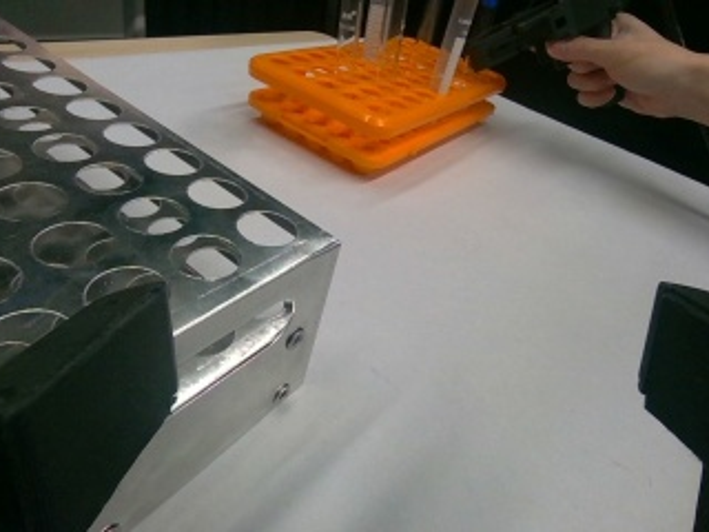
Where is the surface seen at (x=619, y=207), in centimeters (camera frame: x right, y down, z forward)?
(22.9, -5.1, 40.9)

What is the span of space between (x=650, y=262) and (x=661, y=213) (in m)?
0.099

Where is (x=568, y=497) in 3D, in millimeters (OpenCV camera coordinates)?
(83, 90, 184)

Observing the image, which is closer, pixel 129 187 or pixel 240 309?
pixel 240 309

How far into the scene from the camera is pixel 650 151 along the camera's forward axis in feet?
1.859

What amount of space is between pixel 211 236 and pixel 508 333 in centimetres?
17.2

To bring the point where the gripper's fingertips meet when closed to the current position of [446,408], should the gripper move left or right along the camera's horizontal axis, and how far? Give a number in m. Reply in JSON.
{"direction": "right", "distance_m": 0.028}

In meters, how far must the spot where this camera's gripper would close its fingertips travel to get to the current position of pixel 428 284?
0.158

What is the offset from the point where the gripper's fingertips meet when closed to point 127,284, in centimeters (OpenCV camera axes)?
(-6.7, -0.3, 0.5)

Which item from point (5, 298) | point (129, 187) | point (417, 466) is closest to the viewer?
point (5, 298)

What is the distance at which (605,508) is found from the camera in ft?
0.602

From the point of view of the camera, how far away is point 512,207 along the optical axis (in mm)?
366

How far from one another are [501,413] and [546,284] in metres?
0.113

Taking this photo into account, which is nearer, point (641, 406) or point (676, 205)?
point (641, 406)

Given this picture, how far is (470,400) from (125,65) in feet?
1.284

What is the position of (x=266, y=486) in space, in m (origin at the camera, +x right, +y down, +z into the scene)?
(-0.029, 0.074, 0.162)

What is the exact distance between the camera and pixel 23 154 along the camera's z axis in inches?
5.91

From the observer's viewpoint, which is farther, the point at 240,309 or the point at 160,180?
the point at 160,180

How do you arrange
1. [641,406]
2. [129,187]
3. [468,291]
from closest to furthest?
[129,187], [641,406], [468,291]

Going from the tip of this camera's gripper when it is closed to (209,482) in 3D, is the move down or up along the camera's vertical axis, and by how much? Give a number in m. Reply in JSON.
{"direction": "down", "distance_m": 0.064}

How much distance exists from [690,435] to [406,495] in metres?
0.119

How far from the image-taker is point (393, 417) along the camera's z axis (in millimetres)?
195

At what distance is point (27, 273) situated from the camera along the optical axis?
0.113m

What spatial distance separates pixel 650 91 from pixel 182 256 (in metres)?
0.414

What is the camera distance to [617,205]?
411 mm

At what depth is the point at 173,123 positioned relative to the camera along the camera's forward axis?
34.8 cm

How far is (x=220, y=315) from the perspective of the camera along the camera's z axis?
0.400ft
